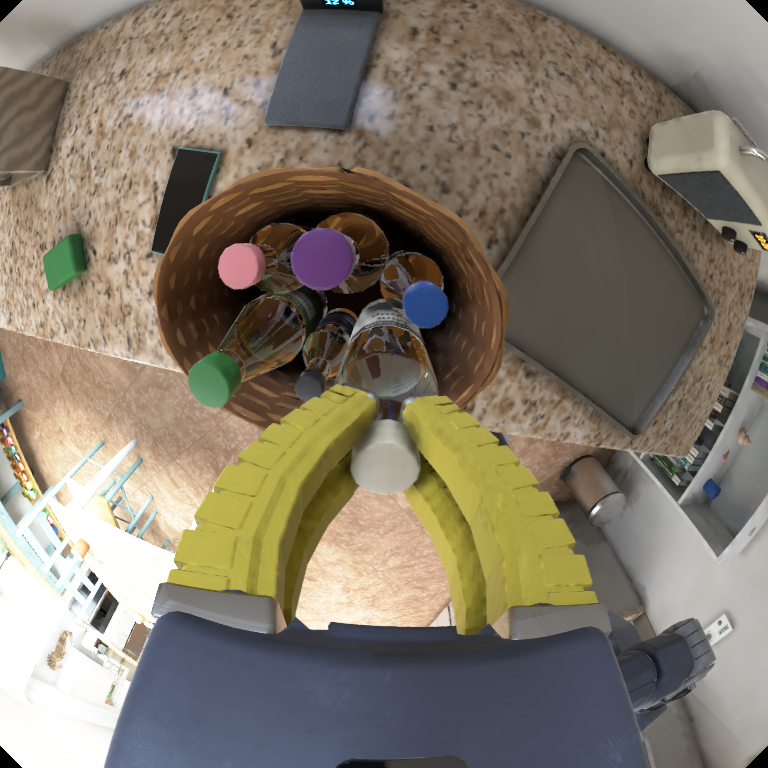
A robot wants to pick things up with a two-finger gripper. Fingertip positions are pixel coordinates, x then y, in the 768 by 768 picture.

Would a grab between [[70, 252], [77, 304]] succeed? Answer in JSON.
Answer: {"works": false, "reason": "finger_hits_object"}

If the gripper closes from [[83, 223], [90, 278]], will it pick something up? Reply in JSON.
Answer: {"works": false, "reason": "slips"}

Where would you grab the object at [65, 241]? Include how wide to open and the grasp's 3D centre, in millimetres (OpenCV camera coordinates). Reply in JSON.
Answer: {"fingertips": [[76, 283], [80, 229]], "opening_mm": 87, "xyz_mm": [-480, -199, 304]}

